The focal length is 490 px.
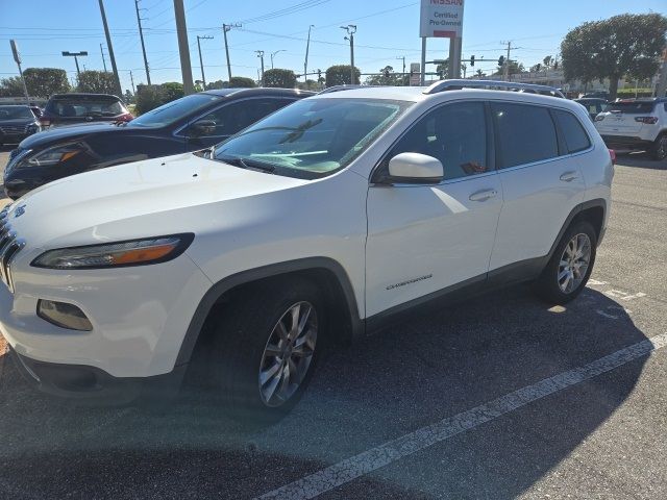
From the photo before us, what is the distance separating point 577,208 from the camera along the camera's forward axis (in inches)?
157

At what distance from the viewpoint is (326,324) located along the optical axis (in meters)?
2.84

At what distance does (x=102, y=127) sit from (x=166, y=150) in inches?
32.3

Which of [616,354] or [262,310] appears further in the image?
[616,354]

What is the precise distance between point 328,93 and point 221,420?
257 centimetres

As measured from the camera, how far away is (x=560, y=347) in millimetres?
3533

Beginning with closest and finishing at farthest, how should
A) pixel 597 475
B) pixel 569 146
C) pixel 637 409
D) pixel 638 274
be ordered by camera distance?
pixel 597 475 → pixel 637 409 → pixel 569 146 → pixel 638 274

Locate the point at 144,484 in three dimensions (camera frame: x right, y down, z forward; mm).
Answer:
(-840, 1044, 2195)

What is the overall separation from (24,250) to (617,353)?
3633 mm

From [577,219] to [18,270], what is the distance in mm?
3935

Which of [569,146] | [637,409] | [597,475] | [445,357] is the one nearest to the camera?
[597,475]

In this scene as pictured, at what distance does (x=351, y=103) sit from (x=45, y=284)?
221cm

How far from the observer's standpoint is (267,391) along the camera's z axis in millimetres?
2564

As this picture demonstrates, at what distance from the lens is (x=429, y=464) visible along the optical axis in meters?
2.37

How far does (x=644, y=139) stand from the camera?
13711 mm

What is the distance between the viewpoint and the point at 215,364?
2303mm

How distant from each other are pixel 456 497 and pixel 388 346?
137cm

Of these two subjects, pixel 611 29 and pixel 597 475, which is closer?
pixel 597 475

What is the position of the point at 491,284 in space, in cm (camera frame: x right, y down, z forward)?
(112, 25, 352)

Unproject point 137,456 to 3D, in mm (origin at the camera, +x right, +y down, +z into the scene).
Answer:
(-939, 988, 2361)

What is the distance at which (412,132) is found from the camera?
293 cm

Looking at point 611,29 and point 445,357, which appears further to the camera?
point 611,29

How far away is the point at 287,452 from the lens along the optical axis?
7.91 ft
